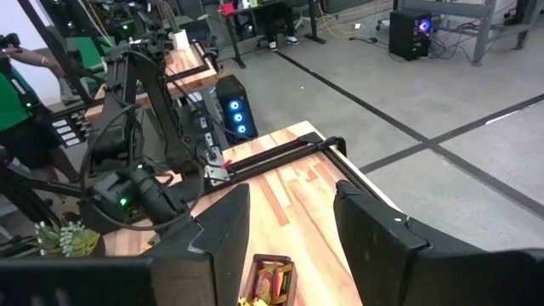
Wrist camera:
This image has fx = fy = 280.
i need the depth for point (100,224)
~389 mm
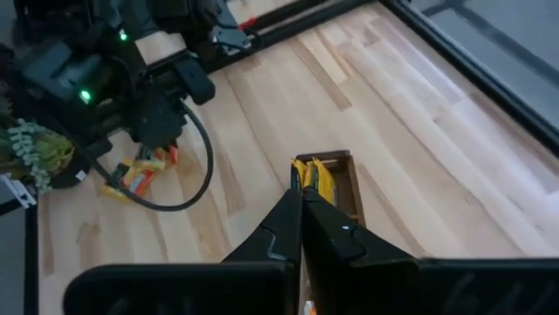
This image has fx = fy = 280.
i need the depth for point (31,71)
~225 mm
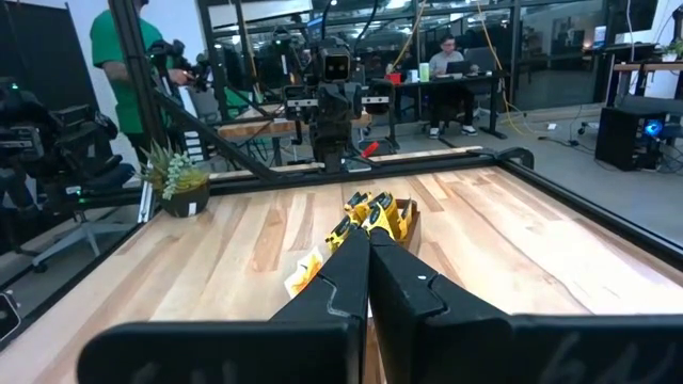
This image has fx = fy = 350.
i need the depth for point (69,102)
~2632 mm
